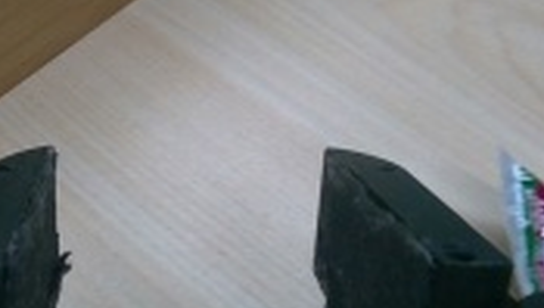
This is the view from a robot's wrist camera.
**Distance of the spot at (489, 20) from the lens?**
20.9 centimeters from the camera.

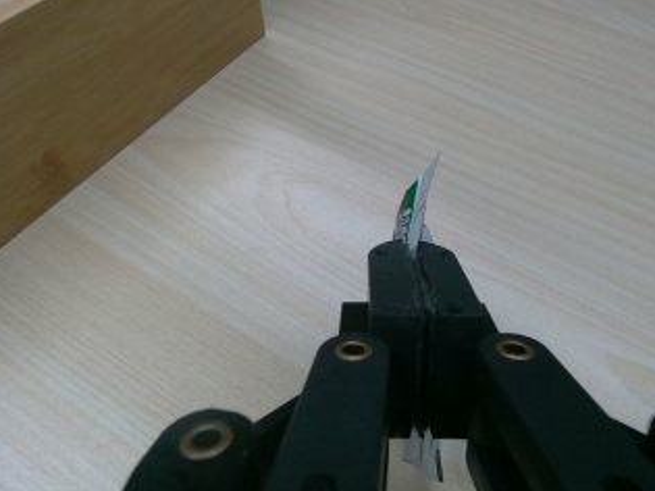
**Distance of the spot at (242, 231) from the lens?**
20.3 centimeters from the camera.

